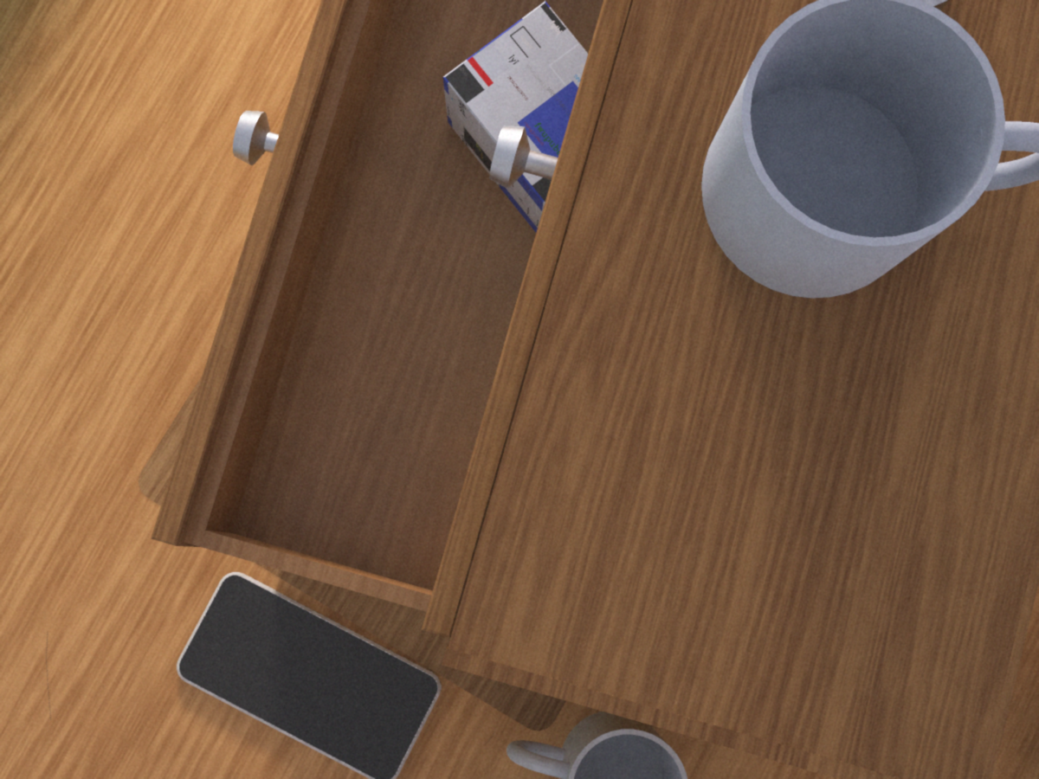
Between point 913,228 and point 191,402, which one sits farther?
point 191,402

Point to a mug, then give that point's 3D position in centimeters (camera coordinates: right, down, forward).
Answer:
(857, 144), at (13.5, -9.8, 55.2)

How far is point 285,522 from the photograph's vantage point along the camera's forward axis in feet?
2.340

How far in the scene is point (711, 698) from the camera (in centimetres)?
52.8

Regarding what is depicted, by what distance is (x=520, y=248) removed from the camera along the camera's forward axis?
73.3cm

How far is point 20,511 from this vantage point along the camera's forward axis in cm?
90.4

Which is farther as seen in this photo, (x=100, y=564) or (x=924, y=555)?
(x=100, y=564)

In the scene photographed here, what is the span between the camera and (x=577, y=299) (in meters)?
0.546

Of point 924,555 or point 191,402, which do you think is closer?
point 924,555

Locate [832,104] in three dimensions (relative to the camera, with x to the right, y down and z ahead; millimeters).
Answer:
(126, -115, 553)

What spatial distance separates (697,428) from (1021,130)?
0.161 m

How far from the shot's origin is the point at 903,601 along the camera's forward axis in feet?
1.750

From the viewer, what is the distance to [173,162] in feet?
3.066

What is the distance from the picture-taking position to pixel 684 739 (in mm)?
893

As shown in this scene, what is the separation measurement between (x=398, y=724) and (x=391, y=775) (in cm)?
3.2

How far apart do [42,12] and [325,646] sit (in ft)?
1.554

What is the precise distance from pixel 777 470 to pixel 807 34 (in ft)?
0.543

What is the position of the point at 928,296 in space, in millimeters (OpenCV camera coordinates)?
(163, -37, 548)
